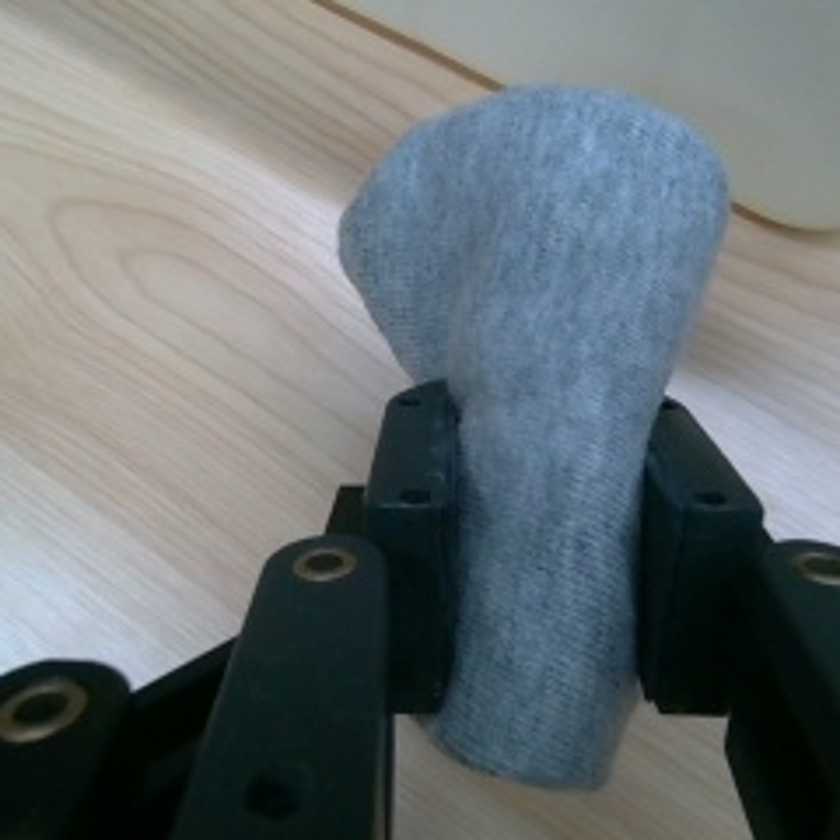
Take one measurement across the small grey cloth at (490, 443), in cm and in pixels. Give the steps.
True size ≈ 7.3 cm
Endpoints: (434, 736), (558, 89)
Size in pixels = √((558 − 434)² + (736 − 89)²) = 659 px
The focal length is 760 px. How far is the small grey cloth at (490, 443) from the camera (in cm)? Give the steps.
Depth = focal length × true size / size in pixels = 760 × 7.3 / 659 = 8.4 cm
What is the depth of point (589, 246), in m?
0.080
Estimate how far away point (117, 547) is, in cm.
14.5
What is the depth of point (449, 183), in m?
0.088
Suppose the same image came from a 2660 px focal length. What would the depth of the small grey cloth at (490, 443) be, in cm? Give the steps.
Depth = focal length × true size / size in pixels = 2660 × 7.3 / 659 = 29.5 cm
